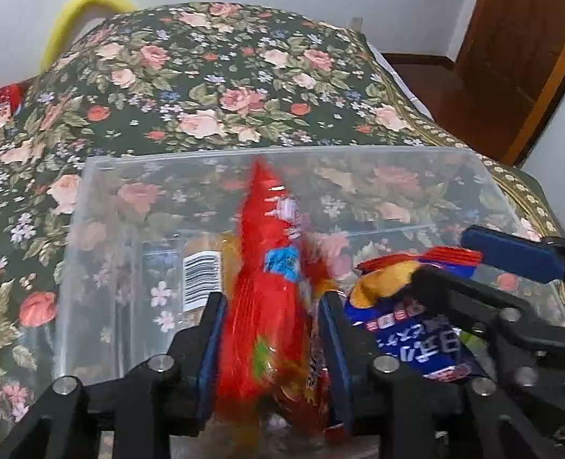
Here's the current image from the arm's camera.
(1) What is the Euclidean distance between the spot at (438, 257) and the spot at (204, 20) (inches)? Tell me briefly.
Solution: approx 21.9 inches
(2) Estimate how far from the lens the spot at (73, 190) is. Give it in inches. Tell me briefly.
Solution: 9.9 inches, roughly.
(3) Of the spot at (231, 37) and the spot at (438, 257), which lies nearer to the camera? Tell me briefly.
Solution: the spot at (438, 257)
